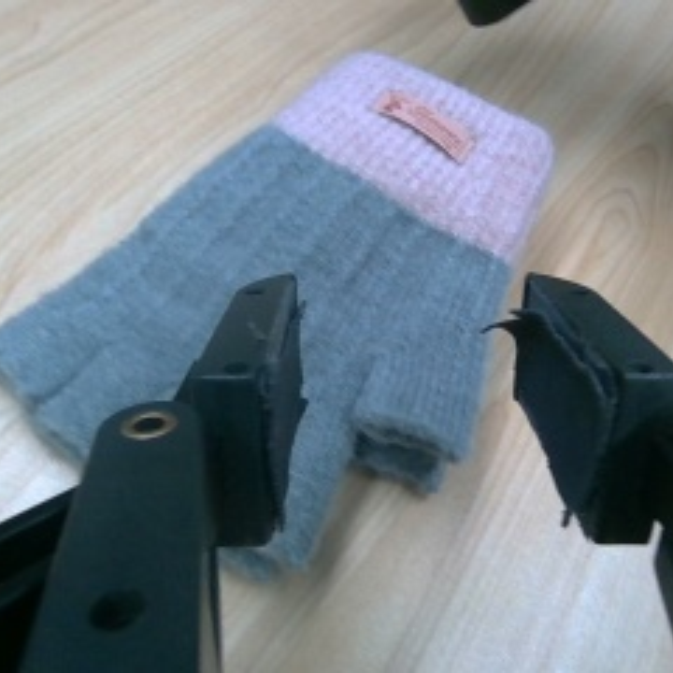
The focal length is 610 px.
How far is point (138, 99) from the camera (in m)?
0.227
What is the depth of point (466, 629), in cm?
13.9
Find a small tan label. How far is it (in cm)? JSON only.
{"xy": [450, 136], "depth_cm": 18.0}
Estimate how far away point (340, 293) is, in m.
0.168
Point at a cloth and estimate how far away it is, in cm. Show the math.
Position in the image: (371, 197)
Endpoints: (202, 169), (441, 478)
Apparent size = sqrt((441 - 202)**2 + (478 - 169)**2) = 391 px
True size ~ 11.2 cm
Distance from the camera = focal length * true size / apparent size = 610 * 11.2 / 391 = 17.5 cm
